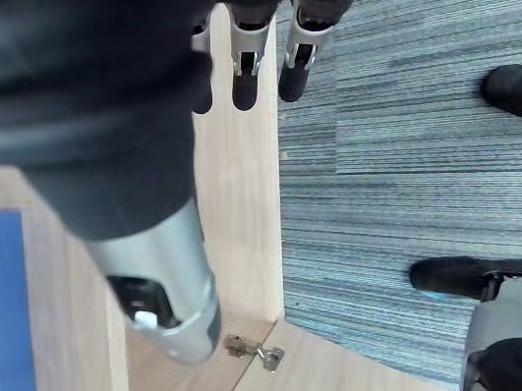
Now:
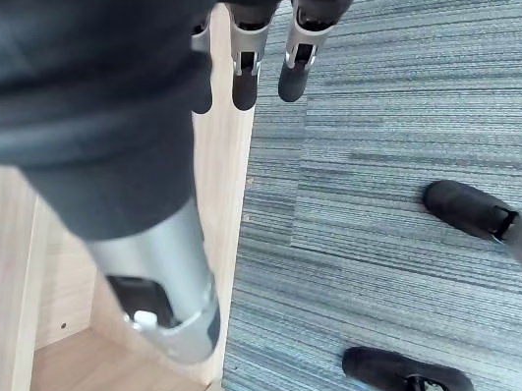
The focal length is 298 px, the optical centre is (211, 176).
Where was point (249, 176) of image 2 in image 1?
[280, 112]
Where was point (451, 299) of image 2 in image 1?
[521, 190]
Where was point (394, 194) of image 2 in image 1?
[446, 93]
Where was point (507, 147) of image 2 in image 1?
out of view
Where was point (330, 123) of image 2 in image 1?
[364, 32]
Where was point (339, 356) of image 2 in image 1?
[405, 272]
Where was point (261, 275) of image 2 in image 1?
[310, 209]
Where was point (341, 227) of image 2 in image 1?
[391, 142]
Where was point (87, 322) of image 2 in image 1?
hidden
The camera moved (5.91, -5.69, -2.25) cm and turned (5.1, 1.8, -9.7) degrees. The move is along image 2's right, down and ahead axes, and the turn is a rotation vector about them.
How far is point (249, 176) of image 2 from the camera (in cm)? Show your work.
Match in image 1: (280, 112)
Lens distortion: small
With the camera's turn undone = (280, 112) rotated by (-5.1, -1.8, 9.7) degrees = (277, 151)
Disparity in x = 277 - 249 = 28 px
Pixels from centre = 277 - 211 = 66 px
Depth = (focal length * move right - pixels from centre * move ahead) / disparity = (298 * 5.91 - 66 * (-2.25)) / 28 = (1761.18 - (-148.5)) / 28 = 1909.68 / 28 = 68.2 cm
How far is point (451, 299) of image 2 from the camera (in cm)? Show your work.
Match in image 1: (521, 190)
Lens distortion: too large to triangulate
Depth ≈ 48.0 cm
